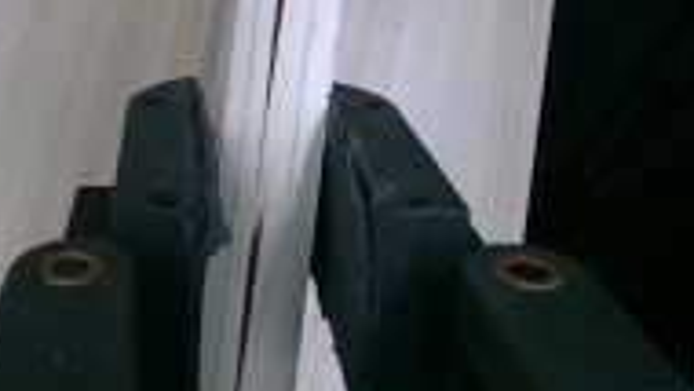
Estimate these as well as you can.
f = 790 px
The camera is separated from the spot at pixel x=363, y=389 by 8.6 centimetres.
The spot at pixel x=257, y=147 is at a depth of 8.9 centimetres.
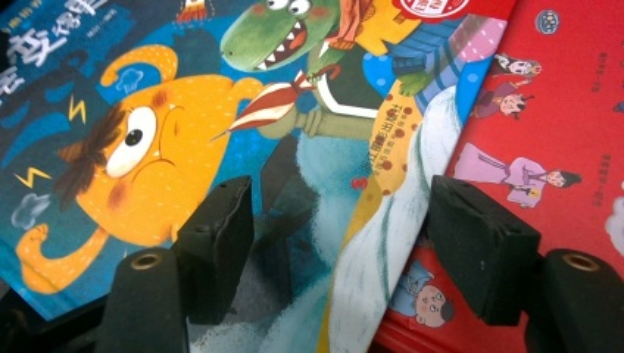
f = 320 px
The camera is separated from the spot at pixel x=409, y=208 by 9.2 centimetres.
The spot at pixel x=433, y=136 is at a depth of 10.1 centimetres.
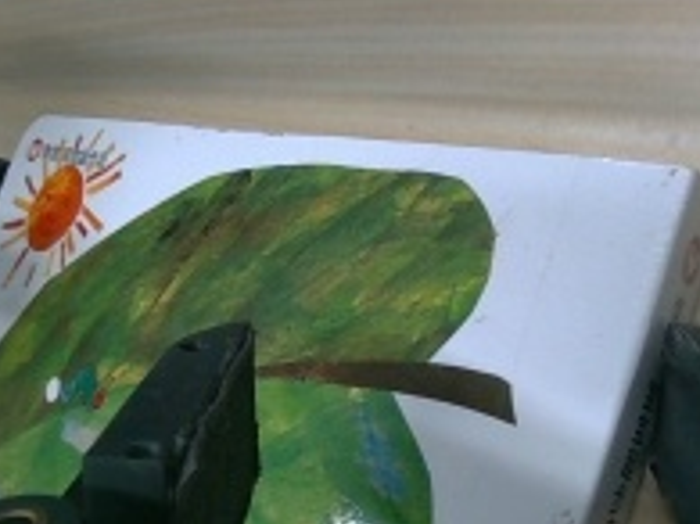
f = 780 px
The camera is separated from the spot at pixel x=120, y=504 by 6.8 centimetres.
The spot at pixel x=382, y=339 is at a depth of 10.9 centimetres.
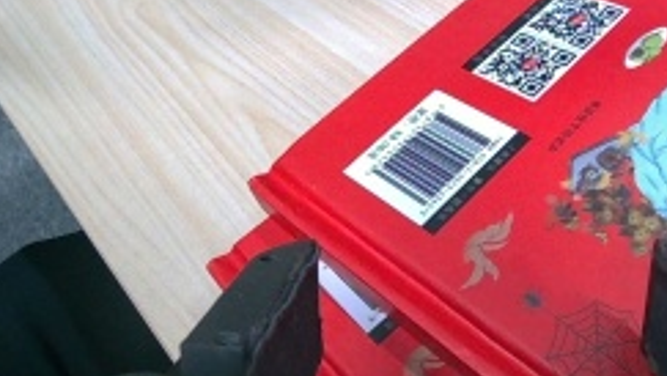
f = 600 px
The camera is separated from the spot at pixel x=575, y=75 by 14.4 centimetres.
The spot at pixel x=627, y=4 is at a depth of 15.5 centimetres.
